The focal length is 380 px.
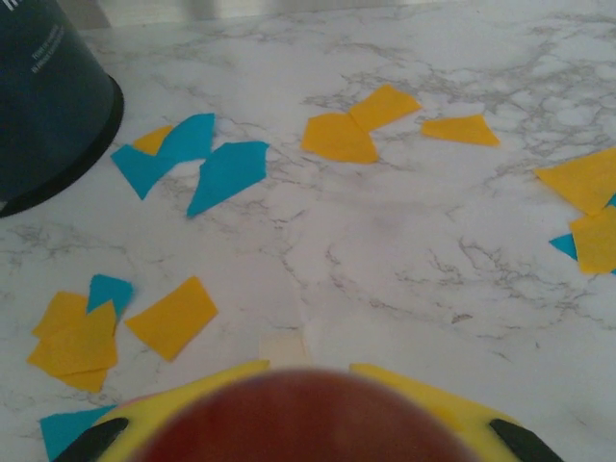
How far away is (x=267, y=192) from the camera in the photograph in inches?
13.34

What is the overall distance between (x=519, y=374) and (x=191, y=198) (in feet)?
0.954

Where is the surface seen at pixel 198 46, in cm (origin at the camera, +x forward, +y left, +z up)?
(47.3, 13.7, 23.6)

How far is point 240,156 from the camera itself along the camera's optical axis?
366mm

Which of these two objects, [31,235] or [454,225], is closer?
[454,225]

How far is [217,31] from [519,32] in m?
0.357

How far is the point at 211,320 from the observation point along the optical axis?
0.930 feet

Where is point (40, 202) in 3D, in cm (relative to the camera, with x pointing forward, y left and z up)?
(36.9, 26.2, 3.1)

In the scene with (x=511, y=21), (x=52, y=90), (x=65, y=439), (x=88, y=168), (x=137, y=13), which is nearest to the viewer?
(x=65, y=439)

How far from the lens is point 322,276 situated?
0.290 meters

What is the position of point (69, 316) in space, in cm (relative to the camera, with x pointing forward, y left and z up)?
(30.1, 19.1, -6.6)

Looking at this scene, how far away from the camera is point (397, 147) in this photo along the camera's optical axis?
345 millimetres

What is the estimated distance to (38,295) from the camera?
316 mm

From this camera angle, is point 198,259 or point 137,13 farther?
point 137,13

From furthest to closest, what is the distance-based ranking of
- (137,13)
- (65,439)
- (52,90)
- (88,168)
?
(137,13) > (88,168) > (52,90) > (65,439)

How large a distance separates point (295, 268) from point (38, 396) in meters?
0.207

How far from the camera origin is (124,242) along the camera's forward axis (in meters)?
0.332

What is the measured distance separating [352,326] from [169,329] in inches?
5.38

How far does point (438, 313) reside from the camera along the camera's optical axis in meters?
0.264

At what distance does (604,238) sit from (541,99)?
5.93 inches

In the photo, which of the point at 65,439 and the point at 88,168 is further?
the point at 88,168

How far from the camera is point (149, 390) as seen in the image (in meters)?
0.263

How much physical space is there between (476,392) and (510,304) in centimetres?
6.6
